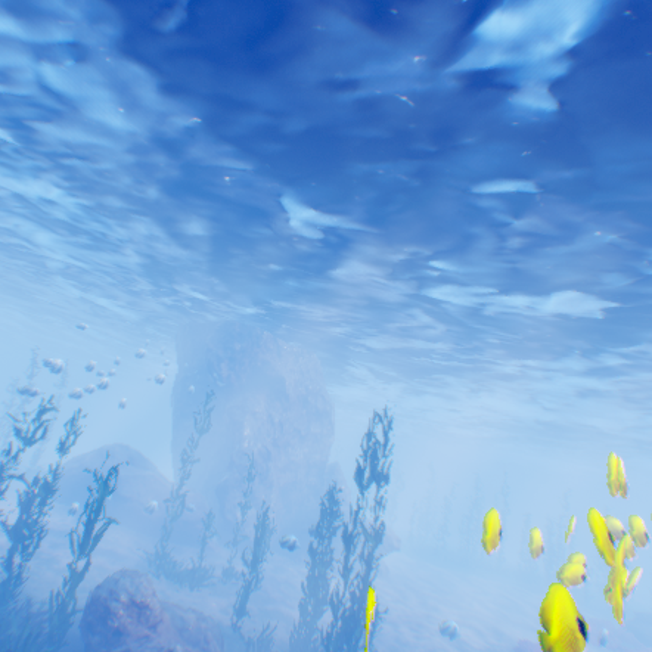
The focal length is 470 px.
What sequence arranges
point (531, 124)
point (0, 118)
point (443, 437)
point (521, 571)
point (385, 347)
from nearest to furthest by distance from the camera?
1. point (531, 124)
2. point (0, 118)
3. point (385, 347)
4. point (521, 571)
5. point (443, 437)

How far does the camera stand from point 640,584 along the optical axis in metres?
68.6

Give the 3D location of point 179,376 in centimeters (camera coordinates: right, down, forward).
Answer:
(-1060, 361, 3297)

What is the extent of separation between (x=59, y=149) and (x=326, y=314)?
14.2m

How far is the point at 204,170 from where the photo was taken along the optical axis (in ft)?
43.4

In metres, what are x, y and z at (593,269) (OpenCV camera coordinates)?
(7.68, -1.67, 14.43)

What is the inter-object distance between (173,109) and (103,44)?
197cm

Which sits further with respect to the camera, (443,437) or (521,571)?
(443,437)

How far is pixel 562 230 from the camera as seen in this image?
42.0 feet

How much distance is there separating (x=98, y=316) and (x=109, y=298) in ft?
27.7

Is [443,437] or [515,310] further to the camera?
[443,437]

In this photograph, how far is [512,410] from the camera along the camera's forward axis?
3807 centimetres

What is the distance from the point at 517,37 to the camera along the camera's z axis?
7.73 m

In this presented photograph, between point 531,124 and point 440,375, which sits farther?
point 440,375

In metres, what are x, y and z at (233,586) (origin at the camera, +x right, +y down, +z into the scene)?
(-3.94, 10.85, 19.68)

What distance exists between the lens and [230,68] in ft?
30.7

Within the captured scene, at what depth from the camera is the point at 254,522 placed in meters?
16.3

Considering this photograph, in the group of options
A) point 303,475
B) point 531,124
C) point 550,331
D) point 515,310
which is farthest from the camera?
point 303,475

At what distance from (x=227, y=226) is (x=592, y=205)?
10897 millimetres

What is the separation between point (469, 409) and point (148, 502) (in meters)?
29.4

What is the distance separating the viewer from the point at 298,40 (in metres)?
8.43

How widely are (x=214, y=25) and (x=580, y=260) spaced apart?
37.5ft

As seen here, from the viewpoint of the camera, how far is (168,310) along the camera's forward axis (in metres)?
30.7
